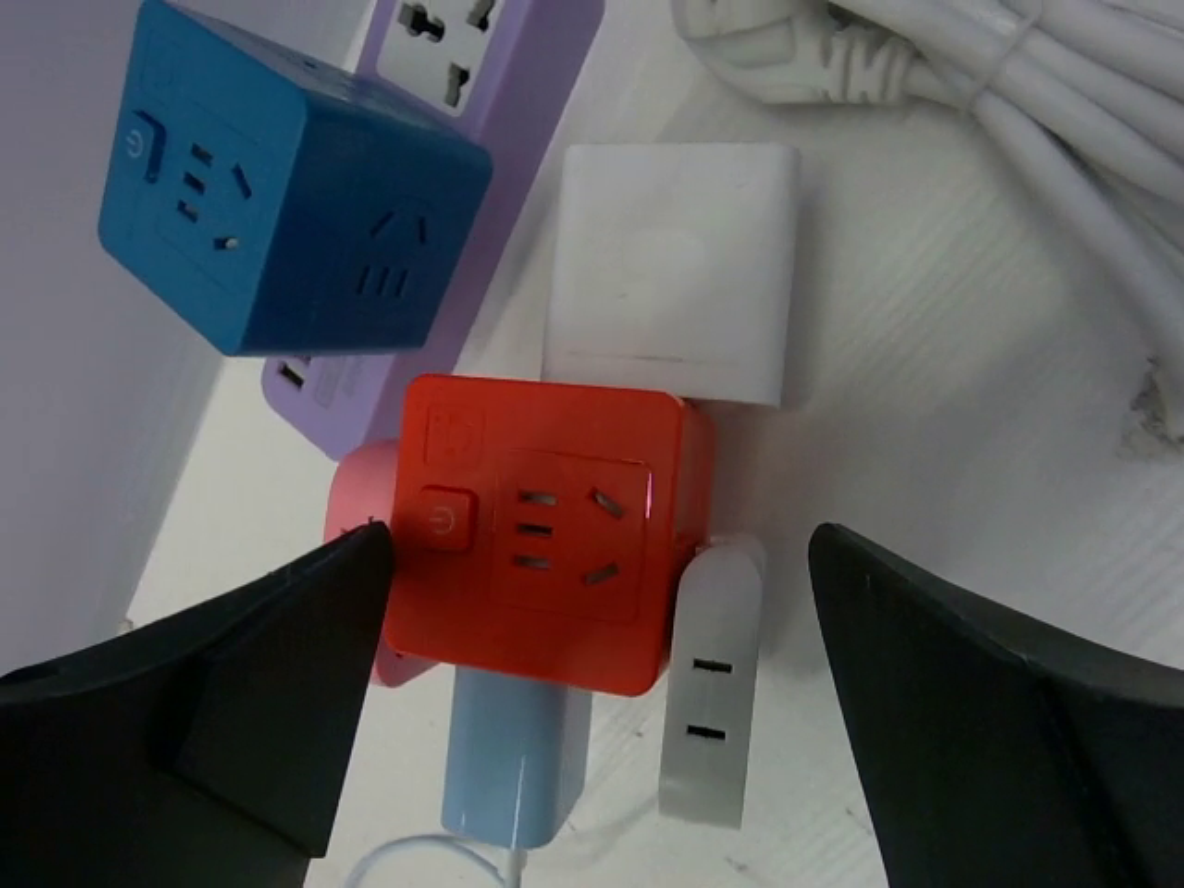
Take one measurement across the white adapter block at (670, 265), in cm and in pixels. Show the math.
Real size ~ 5.2 cm
Edges: (558, 256), (790, 276)
Size in pixels = sqrt((790 - 558)**2 + (276 - 256)**2) = 233 px
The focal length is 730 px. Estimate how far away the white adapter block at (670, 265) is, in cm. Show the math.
Distance = focal length * real size / size in pixels = 730 * 5.2 / 233 = 16.3 cm
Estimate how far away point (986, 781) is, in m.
0.08
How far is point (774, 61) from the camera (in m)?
0.17
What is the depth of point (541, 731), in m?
0.15
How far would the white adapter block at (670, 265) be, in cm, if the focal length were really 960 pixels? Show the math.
Distance = focal length * real size / size in pixels = 960 * 5.2 / 233 = 21.4 cm
